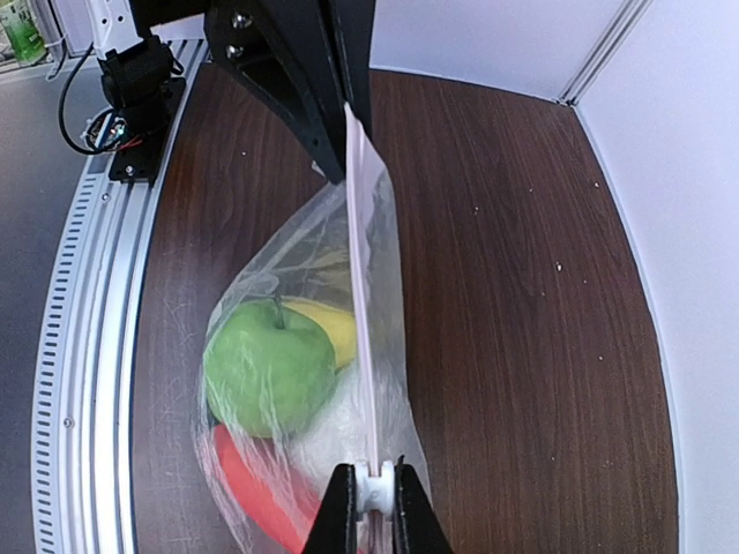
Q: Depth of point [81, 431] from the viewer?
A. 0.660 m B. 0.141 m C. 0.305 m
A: C
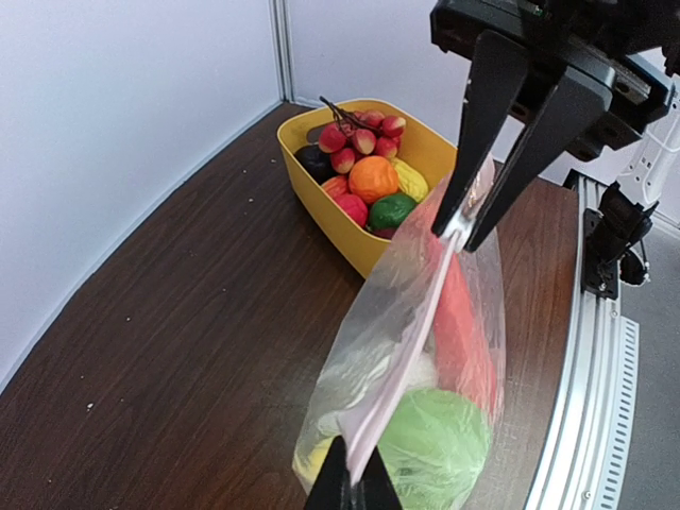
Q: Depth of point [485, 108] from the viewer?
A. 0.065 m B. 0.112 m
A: B
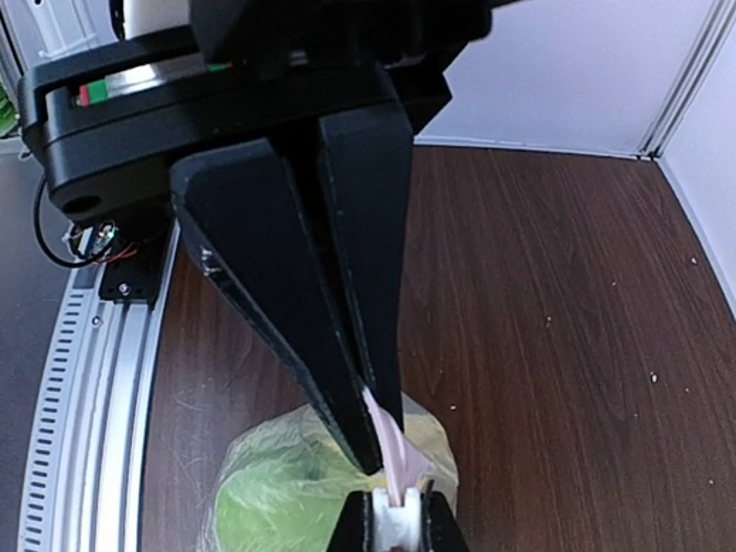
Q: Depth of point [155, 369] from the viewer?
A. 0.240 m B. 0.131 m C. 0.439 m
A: C
